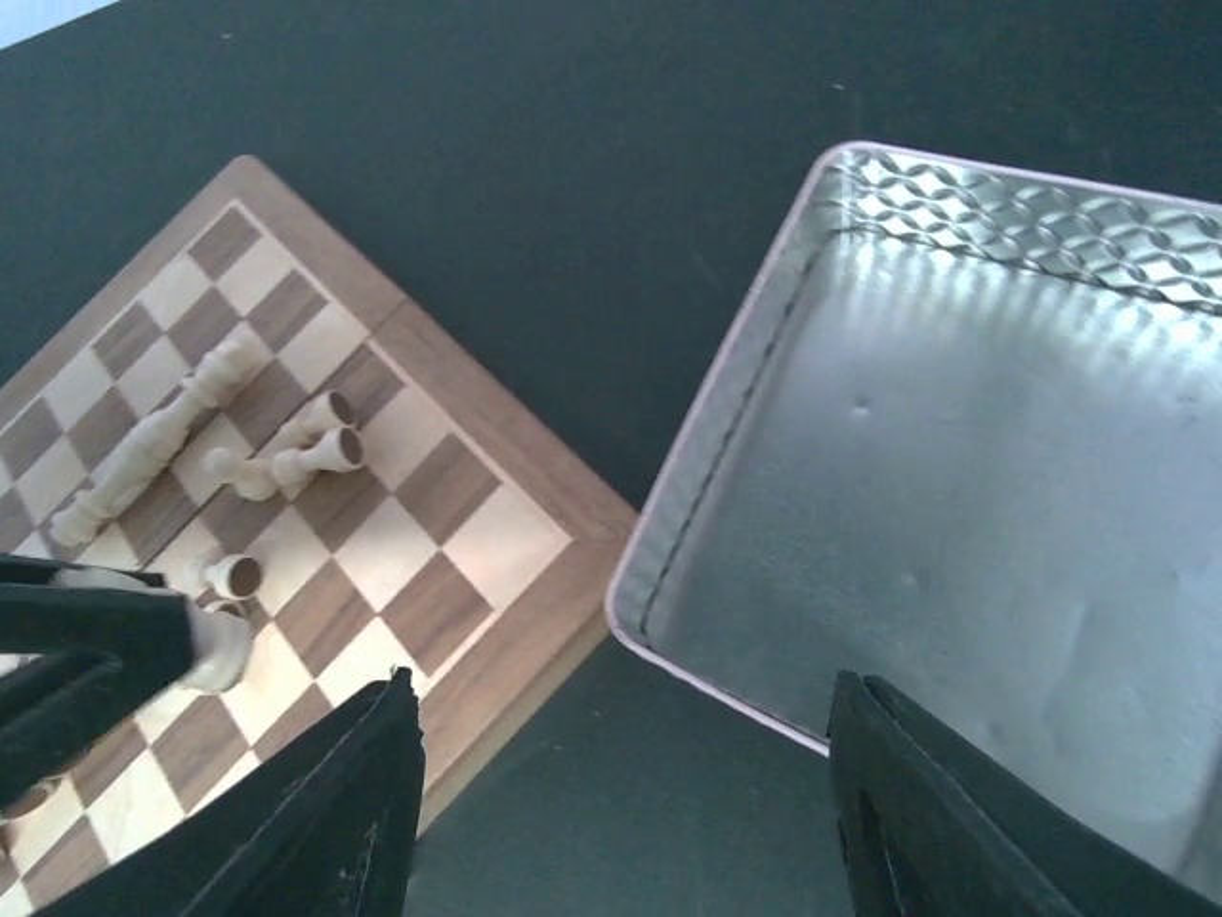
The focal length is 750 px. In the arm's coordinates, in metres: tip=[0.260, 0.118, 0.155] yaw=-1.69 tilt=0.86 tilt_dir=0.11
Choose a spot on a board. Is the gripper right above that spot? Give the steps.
Board: at (455, 558)
Where the gripper would land: (747, 740)
Gap right in the picture ~ -0.089 m
Gap up in the picture ~ 0.057 m
Picture right, in the arm's axes = (cos(yaw), sin(yaw)) = (cos(-1.69), sin(-1.69)) = (-0.119, -0.993)
Picture up, in the arm's axes = (-sin(yaw), cos(yaw)) = (0.993, -0.119)
Move = gap right * picture right + gap up * picture up = -0.089 * (-0.119, -0.993) + 0.057 * (0.993, -0.119) = (0.067, 0.082) m
Goal = tip + move = (0.260, 0.118) + (0.067, 0.082) = (0.327, 0.200) m
Distance to move = sqrt(0.067**2 + 0.082**2) = 0.106 m
Lined up (within 0.02 m)? 0.106 >= 0.02, so no
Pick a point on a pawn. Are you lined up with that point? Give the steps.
Pawn: at (337, 453)
Where the gripper would land: (747, 740)
Gap right in the picture ~ -0.130 m
Gap up in the picture ~ 0.094 m
Picture right, in the arm's axes = (cos(yaw), sin(yaw)) = (cos(-1.69), sin(-1.69)) = (-0.119, -0.993)
Picture up, in the arm's axes = (-sin(yaw), cos(yaw)) = (0.993, -0.119)
Move = gap right * picture right + gap up * picture up = -0.130 * (-0.119, -0.993) + 0.094 * (0.993, -0.119) = (0.109, 0.118) m
Goal = tip + move = (0.260, 0.118) + (0.109, 0.118) = (0.369, 0.236) m
Distance to move = sqrt(0.109**2 + 0.118**2) = 0.161 m
Lined up (within 0.02 m)? 0.161 >= 0.02, so no
